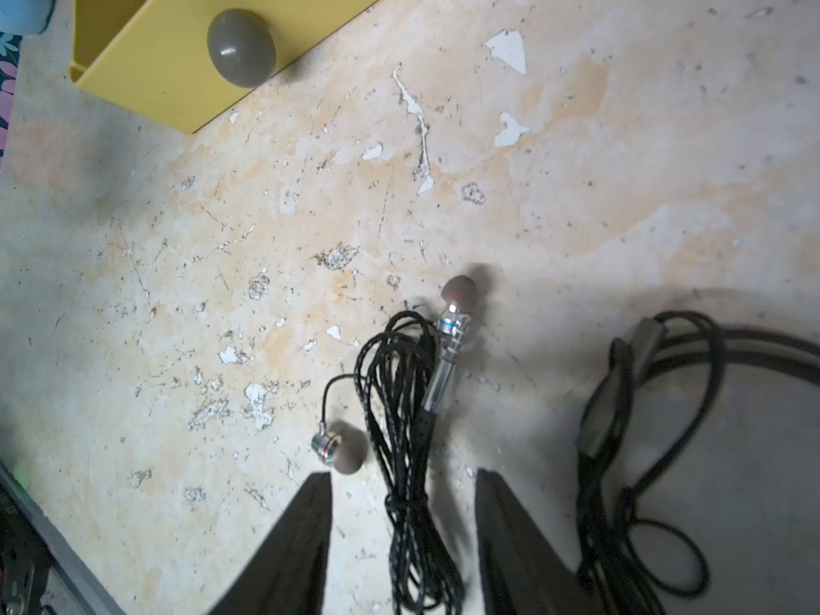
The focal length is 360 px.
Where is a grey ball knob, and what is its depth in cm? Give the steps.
Position in the image: (240, 43)
Endpoints: (211, 58), (271, 38)
Apparent span = sqrt((271 - 211)**2 + (58 - 38)**2) = 63 px
Real span ~ 2.7 cm
Distance = focal length * real span / apparent span = 360 * 2.7 / 63 = 15.4 cm
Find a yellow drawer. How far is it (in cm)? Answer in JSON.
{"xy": [140, 56], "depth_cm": 17.3}
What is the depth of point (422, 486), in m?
0.12
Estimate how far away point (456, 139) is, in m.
0.14
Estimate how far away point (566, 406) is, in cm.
10.9
